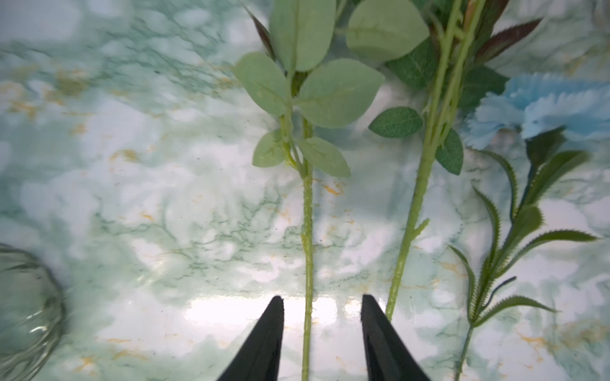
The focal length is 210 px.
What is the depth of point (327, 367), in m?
0.159
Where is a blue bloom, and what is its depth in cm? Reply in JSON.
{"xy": [544, 109], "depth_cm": 10.2}
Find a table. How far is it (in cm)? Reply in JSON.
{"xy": [148, 197], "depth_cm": 15.2}
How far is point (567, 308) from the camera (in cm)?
15.3
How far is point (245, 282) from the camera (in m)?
0.155
